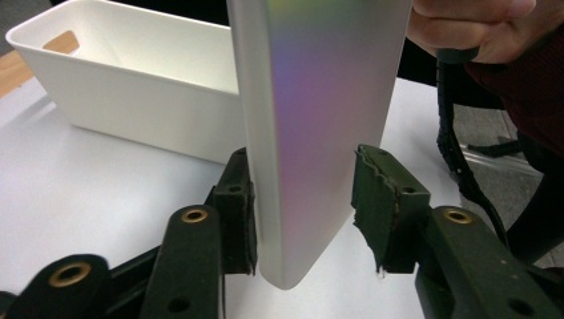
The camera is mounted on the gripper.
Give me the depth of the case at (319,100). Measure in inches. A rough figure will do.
4 in
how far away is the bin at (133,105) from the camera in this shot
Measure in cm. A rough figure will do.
24 cm
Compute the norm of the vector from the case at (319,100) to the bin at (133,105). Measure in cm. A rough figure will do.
21 cm
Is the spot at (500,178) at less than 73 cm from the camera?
no
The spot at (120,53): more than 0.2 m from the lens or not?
yes
